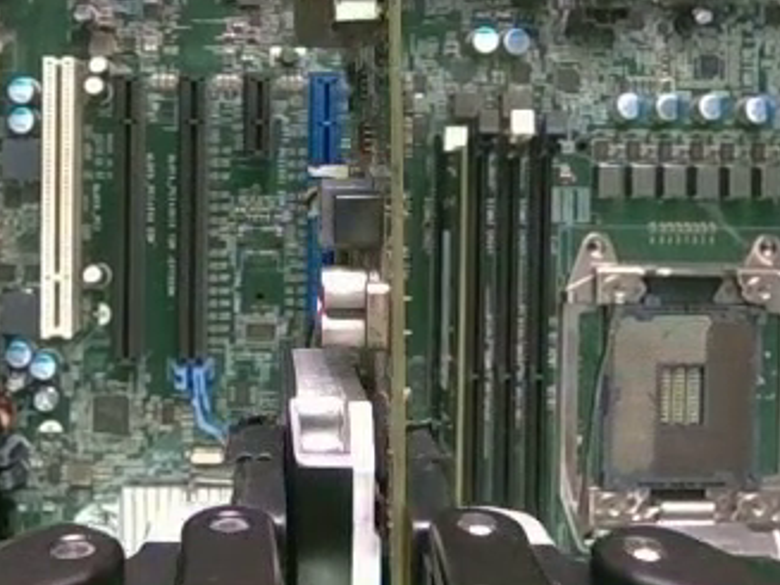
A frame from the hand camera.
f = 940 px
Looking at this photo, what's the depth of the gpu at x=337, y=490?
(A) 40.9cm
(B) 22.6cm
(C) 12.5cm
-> C
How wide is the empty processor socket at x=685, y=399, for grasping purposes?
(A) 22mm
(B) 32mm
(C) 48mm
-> C
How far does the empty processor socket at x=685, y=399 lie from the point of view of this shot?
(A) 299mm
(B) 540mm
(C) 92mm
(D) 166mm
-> A
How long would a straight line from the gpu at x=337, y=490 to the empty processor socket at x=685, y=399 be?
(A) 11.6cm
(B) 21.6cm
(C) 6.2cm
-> B
